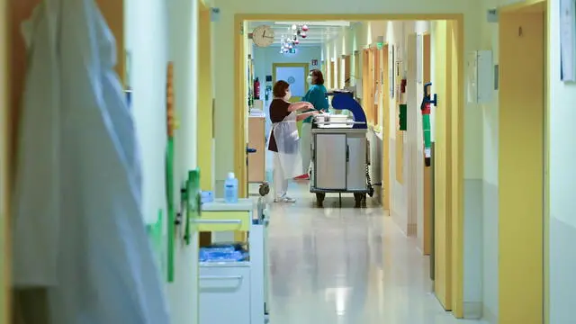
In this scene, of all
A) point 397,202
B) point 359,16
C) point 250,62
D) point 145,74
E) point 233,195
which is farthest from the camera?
point 250,62

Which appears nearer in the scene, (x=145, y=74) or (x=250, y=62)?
(x=145, y=74)

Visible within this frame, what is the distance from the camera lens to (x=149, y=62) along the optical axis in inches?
129

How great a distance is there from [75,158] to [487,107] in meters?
5.03

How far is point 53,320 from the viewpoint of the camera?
2.06 m

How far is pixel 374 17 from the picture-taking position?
7012 mm

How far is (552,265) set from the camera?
17.0ft

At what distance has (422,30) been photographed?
9812 mm

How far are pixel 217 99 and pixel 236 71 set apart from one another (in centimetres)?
25

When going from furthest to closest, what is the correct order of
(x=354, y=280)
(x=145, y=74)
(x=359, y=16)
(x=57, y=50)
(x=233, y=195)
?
(x=354, y=280) → (x=359, y=16) → (x=233, y=195) → (x=145, y=74) → (x=57, y=50)

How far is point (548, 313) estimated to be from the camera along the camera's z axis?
5.36m

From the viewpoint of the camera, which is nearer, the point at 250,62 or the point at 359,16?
the point at 359,16

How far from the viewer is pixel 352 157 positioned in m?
13.4

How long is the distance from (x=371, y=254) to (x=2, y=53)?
8.11 meters

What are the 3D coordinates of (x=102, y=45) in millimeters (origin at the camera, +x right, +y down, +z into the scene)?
(-424, -266, 2170)

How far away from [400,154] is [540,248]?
5029 mm

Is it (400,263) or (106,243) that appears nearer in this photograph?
(106,243)

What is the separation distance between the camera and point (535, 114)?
6.40 meters

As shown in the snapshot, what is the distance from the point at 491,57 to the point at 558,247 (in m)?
1.86

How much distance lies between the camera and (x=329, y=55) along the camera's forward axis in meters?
25.5

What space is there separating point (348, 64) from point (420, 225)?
31.4 ft

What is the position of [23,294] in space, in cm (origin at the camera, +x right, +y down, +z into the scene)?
(-58, 29, 210)

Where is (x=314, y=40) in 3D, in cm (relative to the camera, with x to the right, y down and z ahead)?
(81, -374, 2917)
